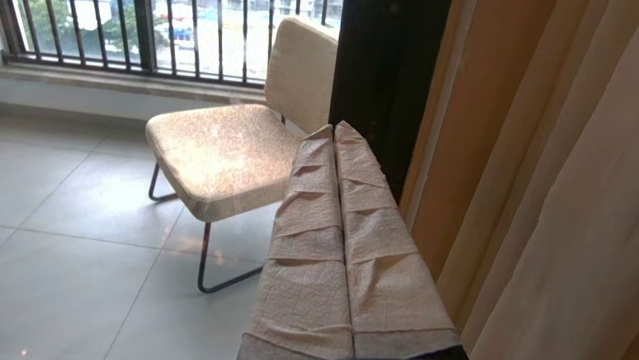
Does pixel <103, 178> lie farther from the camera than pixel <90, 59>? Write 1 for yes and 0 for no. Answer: 0
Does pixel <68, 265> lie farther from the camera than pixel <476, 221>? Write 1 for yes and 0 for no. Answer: 1
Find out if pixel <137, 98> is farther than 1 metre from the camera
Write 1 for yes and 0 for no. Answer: 1
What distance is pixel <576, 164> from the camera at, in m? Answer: 0.33
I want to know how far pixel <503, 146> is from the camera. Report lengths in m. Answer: 0.43
